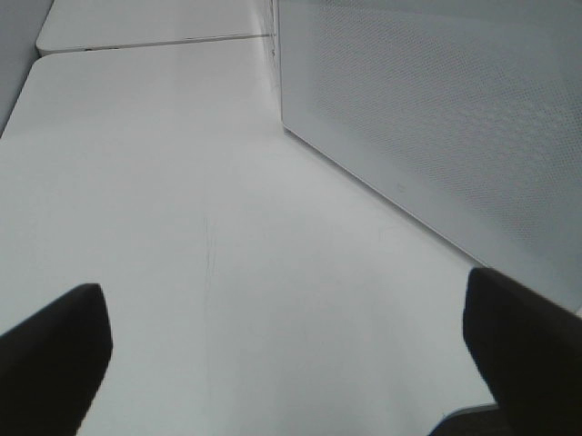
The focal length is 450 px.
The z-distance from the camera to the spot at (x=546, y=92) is 10.7 inches.
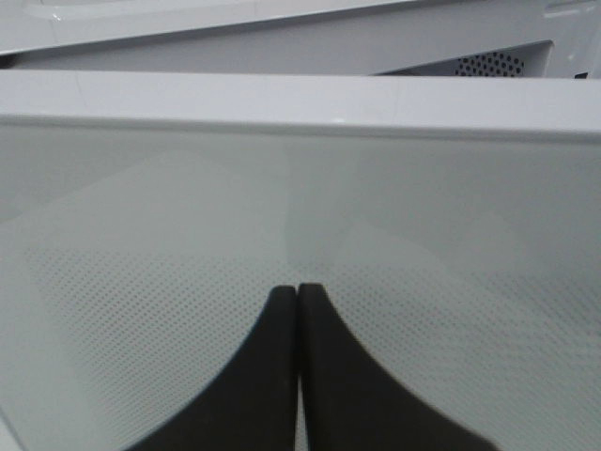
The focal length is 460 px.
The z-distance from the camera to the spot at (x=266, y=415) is 2.6 inches.
